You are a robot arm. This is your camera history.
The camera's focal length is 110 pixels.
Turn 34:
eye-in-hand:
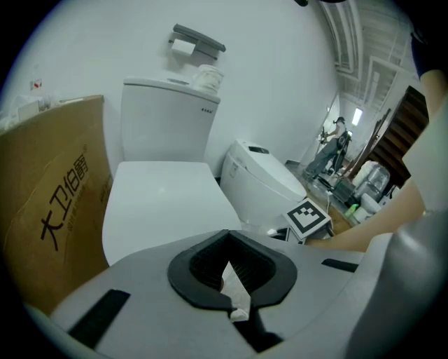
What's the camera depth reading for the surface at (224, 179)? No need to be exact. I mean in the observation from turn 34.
87 cm from the camera.
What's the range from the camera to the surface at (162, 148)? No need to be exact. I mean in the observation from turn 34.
I'd estimate 36 cm.
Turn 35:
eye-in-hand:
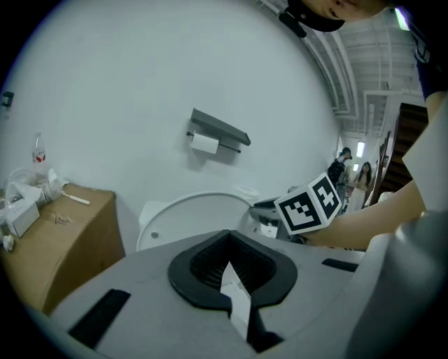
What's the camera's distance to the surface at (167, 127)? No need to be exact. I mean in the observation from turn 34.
33 cm or so.
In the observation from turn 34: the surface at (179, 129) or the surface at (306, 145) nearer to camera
It looks like the surface at (179, 129) is nearer.
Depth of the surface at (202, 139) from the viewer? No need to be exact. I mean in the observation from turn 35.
Looks like 40 cm.
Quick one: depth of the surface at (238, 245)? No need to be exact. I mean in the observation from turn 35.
Its depth is about 9 cm.
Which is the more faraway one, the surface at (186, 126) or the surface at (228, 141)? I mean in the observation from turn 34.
Farther: the surface at (228, 141)
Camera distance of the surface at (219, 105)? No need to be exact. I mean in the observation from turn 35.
Depth: 44 cm.
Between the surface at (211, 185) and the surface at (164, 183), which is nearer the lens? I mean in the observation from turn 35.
Going with the surface at (164, 183).
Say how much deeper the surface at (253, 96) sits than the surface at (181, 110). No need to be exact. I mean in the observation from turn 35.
Around 12 cm, I think.
